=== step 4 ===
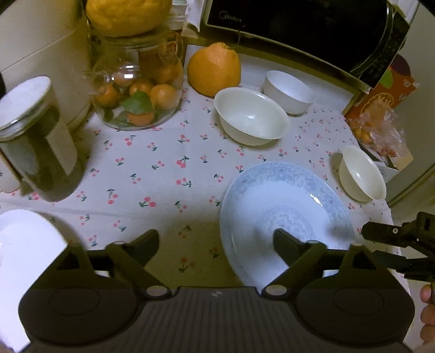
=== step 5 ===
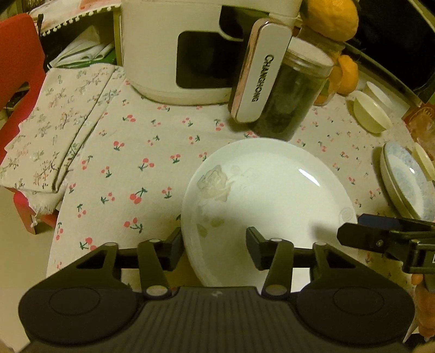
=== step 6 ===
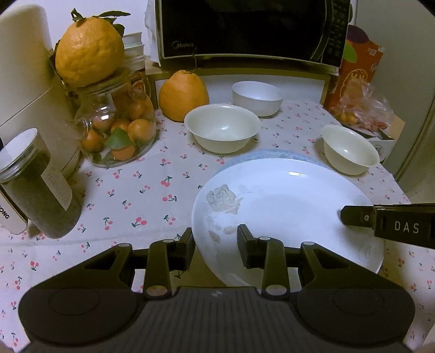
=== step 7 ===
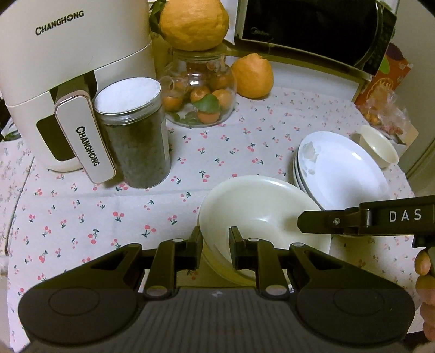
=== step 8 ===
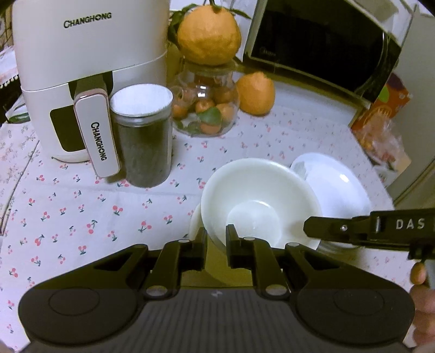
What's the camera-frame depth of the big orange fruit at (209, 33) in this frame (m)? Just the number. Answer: 0.206
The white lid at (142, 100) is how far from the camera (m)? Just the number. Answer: 0.189
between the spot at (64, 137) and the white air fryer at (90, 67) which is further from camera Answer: spot at (64, 137)
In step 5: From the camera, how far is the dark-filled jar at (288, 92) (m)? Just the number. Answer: 0.178
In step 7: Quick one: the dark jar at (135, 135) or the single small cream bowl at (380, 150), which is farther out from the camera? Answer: single small cream bowl
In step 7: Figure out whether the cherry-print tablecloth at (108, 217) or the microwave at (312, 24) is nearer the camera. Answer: cherry-print tablecloth
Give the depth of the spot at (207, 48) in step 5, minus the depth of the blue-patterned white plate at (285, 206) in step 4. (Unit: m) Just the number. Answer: -0.063
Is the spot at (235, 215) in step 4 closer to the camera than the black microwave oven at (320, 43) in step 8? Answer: yes
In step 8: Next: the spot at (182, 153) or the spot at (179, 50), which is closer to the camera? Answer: spot at (179, 50)
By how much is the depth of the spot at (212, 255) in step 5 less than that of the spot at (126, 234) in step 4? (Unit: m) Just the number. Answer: 0.029
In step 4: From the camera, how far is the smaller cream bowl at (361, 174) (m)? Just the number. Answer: 0.305
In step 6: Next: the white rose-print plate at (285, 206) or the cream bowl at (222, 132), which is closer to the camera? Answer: white rose-print plate
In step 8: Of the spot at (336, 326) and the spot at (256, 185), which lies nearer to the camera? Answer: spot at (336, 326)
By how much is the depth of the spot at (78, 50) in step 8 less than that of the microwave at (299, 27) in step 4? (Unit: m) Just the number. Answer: 0.115
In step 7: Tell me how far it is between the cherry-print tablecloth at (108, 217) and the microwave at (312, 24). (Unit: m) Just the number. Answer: 0.515
